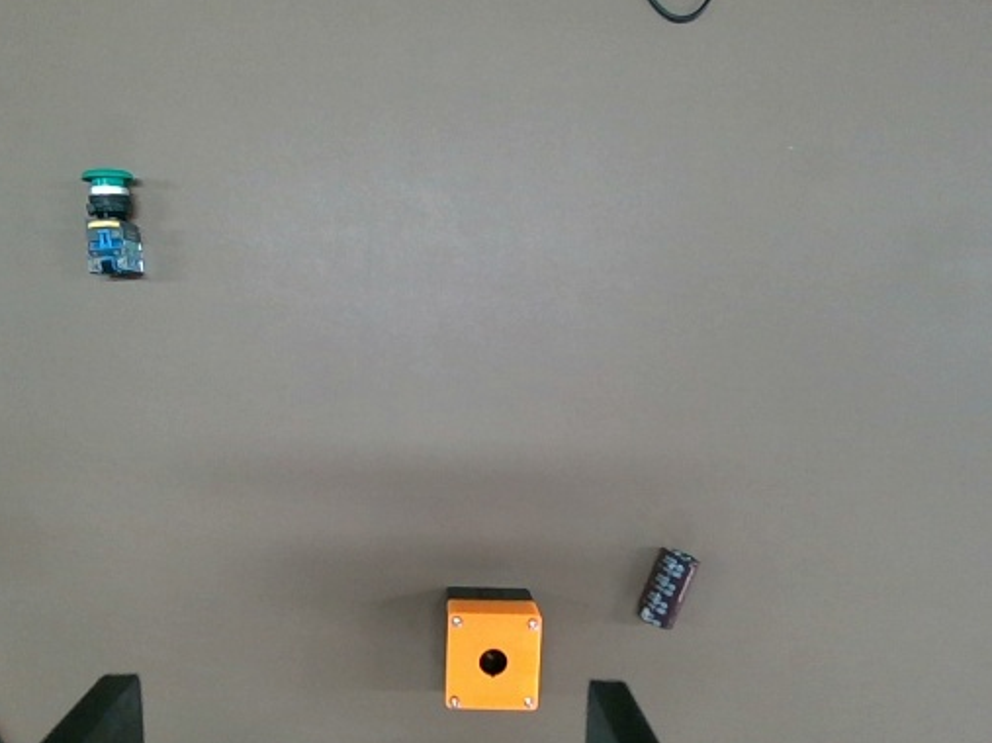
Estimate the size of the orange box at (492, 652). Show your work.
Physical size ≈ 9.3 cm
Edge pixels: (492, 708), (494, 588)
Apparent size = √((494 − 492)² + (708 − 588)²) = 120 px
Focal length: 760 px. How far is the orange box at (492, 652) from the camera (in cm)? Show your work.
Depth = focal length × physical size / apparent size = 760 × 9.3 / 120 = 58.9 cm
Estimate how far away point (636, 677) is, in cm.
65.2
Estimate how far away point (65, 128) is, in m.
0.60
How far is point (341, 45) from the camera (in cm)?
59.2
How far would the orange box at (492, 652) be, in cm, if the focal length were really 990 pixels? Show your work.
Depth = focal length × physical size / apparent size = 990 × 9.3 / 120 = 76.7 cm
